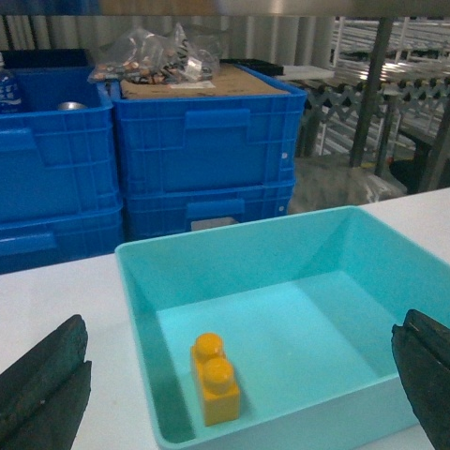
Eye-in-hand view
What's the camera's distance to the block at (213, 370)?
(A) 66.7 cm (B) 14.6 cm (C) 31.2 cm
(C) 31.2 cm
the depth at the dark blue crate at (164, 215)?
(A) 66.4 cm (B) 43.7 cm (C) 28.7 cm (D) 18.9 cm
(A) 66.4 cm
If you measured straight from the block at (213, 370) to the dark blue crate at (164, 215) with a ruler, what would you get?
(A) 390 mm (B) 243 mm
(A) 390 mm
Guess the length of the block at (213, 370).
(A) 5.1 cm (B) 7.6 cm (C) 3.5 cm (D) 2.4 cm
(B) 7.6 cm
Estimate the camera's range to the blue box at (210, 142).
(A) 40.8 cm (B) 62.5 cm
(B) 62.5 cm
